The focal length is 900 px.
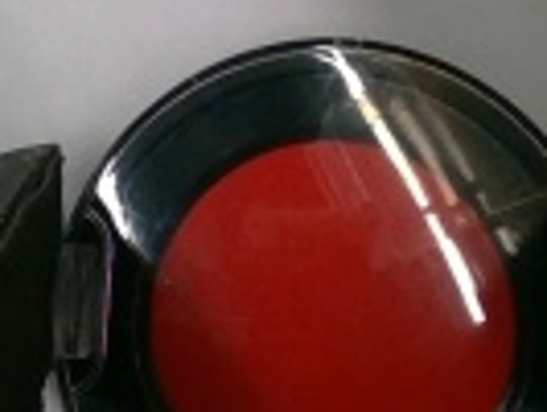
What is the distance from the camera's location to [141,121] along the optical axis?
0.282ft

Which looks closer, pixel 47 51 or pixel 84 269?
pixel 84 269

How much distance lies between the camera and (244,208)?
84 mm

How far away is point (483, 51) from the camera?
111mm

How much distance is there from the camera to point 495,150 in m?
0.08

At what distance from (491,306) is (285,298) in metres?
0.02

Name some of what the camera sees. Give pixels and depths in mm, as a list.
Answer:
- round black case (331, 327): 83 mm

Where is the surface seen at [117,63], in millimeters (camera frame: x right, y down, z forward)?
(-19, -18, 110)

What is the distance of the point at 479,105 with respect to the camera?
0.276 feet

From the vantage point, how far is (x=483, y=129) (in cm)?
8.4

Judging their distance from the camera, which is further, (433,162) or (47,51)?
(47,51)

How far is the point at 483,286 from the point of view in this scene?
0.08 metres

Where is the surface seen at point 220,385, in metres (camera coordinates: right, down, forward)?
(-0.005, 0.016, 0.083)

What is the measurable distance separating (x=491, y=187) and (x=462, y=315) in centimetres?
1.2

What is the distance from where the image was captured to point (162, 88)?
11.0 cm

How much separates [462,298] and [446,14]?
0.140 ft

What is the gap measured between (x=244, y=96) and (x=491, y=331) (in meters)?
0.03
